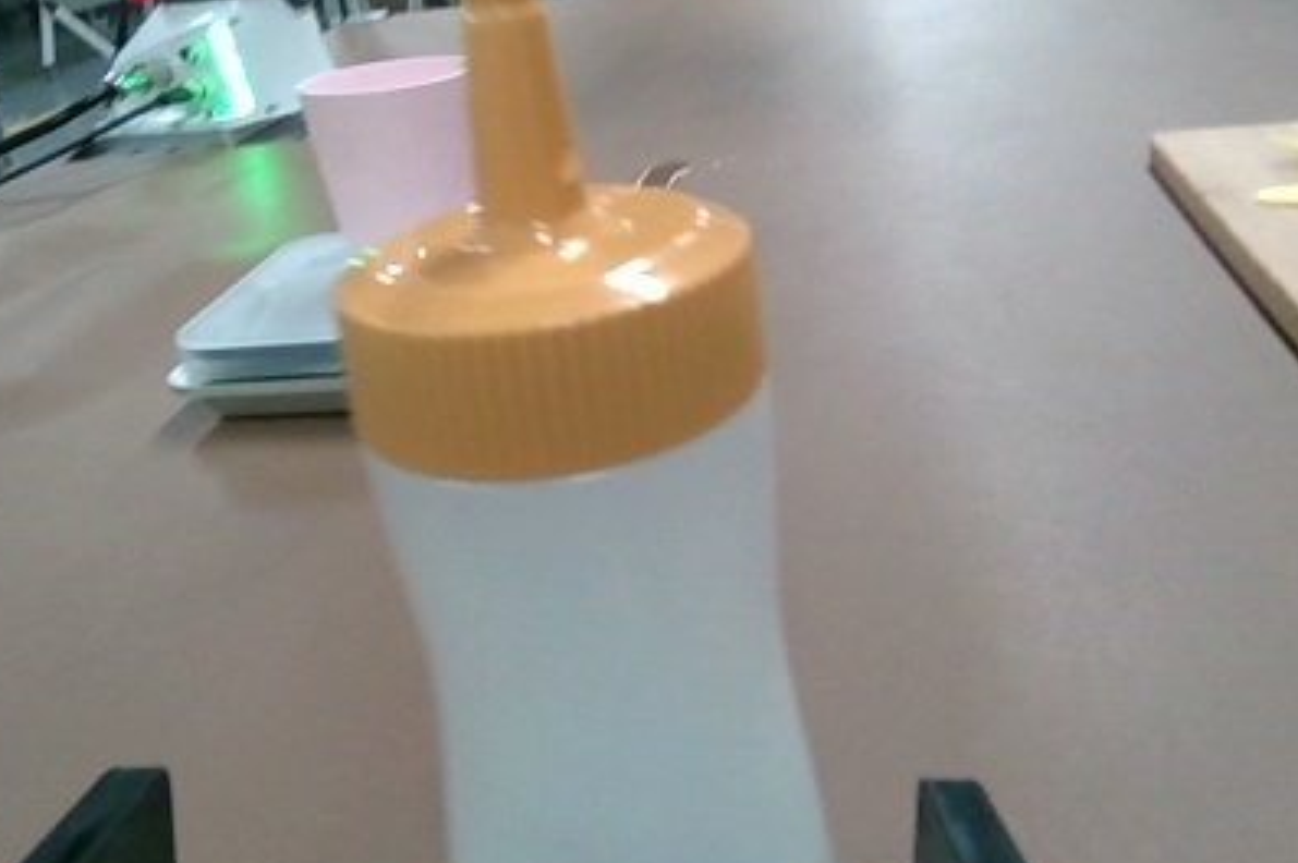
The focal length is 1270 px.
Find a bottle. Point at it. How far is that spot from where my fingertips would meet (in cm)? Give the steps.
Where the fingertips would meet: pixel (555, 803), depth ≈ 16.4 cm
Bottle: pixel (606, 632), depth ≈ 14.6 cm
Ahead = object depth − fingertip depth = 14.6 − 16.4 = -1.8 cm
Right of the fingertips ≈ 0.7 cm
Down from the fingertips ≈ -2.6 cm
Distance = √(ahead² + right² + down²) = √((-1.8)² + 0.7² + (-2.6)²) = 3.2 cm
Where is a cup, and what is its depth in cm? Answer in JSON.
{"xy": [387, 142], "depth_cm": 50.6}
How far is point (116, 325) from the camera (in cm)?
64.9
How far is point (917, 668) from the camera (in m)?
0.32
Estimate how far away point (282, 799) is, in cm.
30.4
